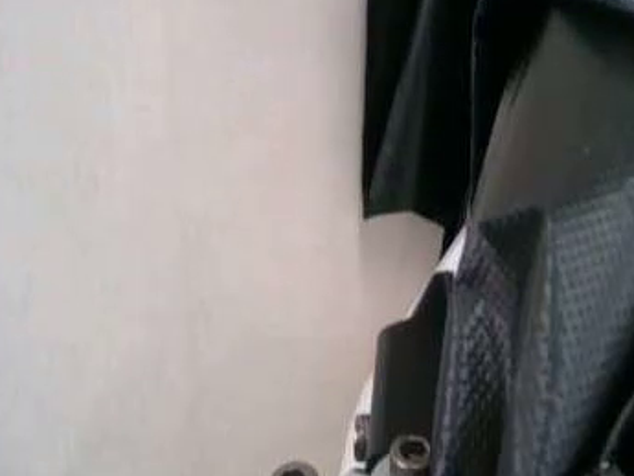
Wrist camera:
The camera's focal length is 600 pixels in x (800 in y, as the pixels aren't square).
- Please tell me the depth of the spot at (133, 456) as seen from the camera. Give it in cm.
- 36.1 cm.
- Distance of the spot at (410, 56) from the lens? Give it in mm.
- 270 mm.
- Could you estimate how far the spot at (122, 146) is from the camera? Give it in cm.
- 30.7 cm.
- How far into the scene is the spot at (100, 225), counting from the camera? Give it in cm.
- 31.8 cm.
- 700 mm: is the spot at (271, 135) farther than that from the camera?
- No.
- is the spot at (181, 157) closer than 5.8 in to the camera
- No.
